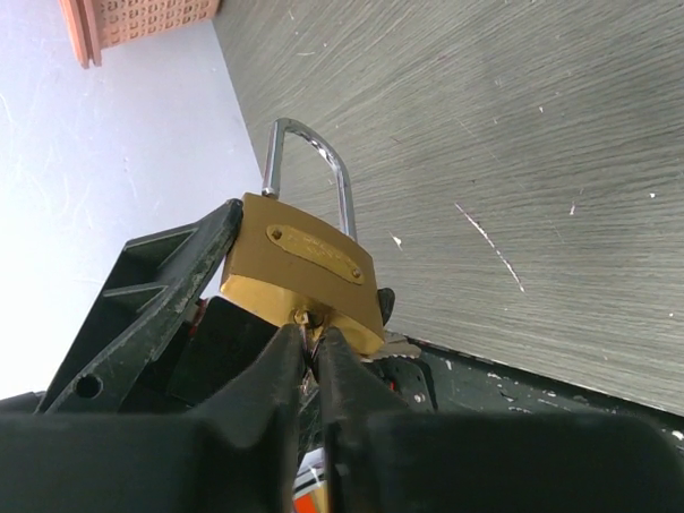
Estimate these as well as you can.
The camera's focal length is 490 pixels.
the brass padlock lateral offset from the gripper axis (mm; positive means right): -3
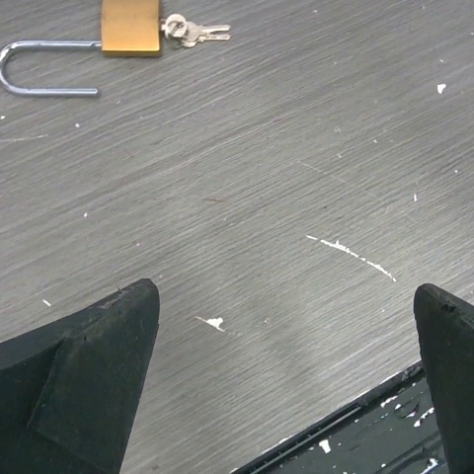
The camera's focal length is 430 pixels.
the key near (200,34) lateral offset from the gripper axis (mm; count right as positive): -74
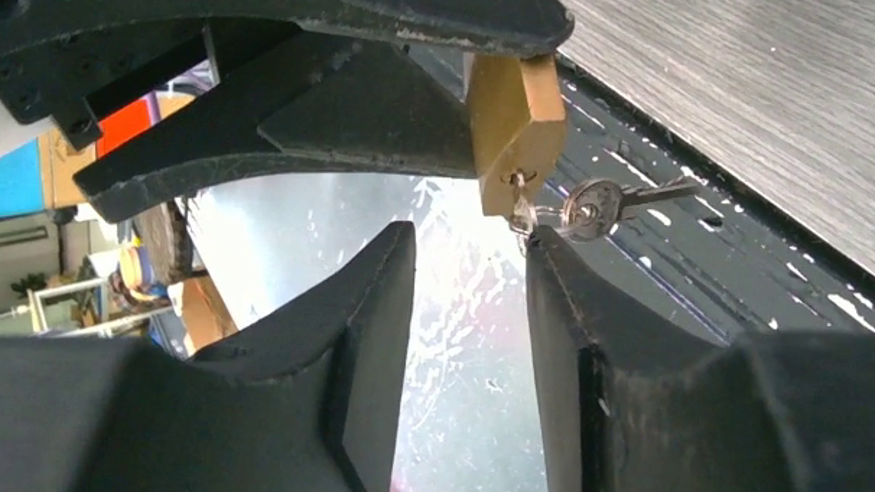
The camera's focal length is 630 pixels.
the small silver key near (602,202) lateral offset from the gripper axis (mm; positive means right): 34
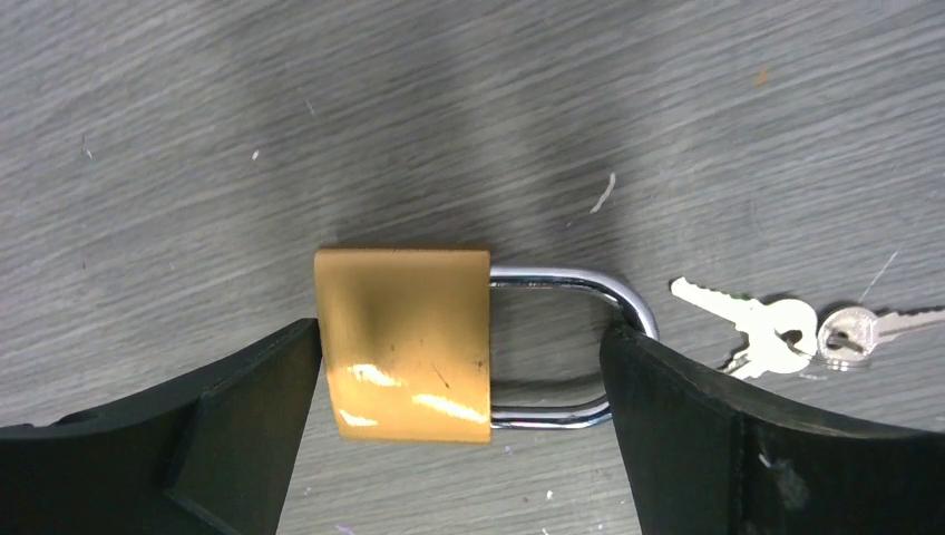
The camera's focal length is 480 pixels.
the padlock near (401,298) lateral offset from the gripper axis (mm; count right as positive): -15
